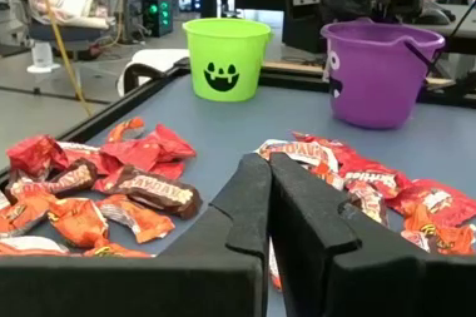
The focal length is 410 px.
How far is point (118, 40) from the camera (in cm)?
458.9
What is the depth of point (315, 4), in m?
0.61
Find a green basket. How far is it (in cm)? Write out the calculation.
Pixel: (227, 40)
Endpoints: (191, 60), (263, 60)
Apparent size = 263 − 191 = 72 px
Real size ≈ 11.8 cm
Depth = focal length × real size / apparent size = 410 × 11.8 / 72 = 67.2 cm
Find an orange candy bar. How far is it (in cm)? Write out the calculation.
Pixel: (77, 217)
Endpoints: (61, 232), (96, 209)
Apparent size = √((96 − 61)² + (232 − 209)²) = 42 px
Real size ≈ 3.4 cm
Depth = focal length × real size / apparent size = 410 × 3.4 / 42 = 33.2 cm
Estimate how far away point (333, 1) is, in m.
0.51
